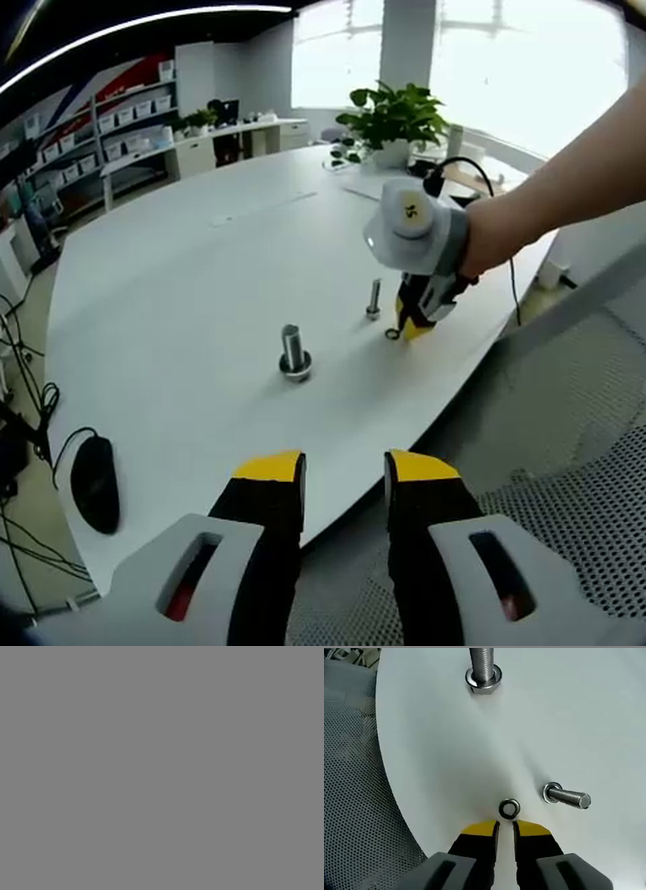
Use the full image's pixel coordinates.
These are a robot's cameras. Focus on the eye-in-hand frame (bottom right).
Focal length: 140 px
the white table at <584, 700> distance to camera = 0.123 meters
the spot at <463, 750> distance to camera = 0.130 meters
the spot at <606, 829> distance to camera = 0.113 meters
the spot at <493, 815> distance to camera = 0.125 meters
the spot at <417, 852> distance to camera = 0.144 meters
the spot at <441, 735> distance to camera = 0.133 meters
